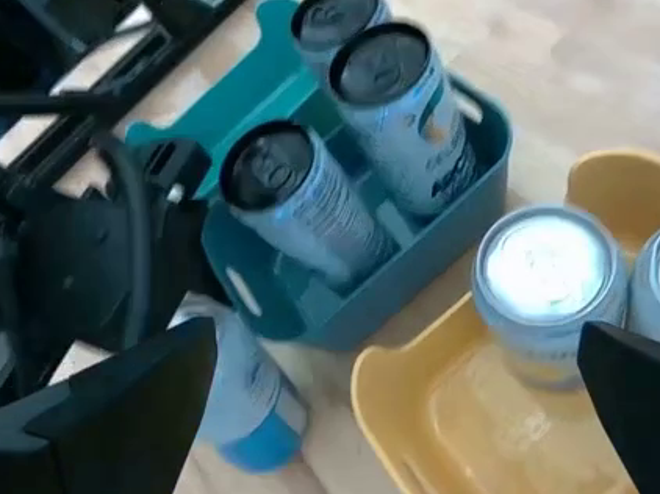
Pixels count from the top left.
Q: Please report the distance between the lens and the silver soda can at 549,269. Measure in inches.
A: Approximately 8.3 in.
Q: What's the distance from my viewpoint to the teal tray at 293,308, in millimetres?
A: 392 mm from the camera.
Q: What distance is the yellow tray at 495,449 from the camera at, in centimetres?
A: 29.8 cm from the camera.
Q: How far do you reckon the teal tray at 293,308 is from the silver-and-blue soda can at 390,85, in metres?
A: 0.204 m or so.
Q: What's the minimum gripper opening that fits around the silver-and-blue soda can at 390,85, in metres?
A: It measures about 0.052 m.
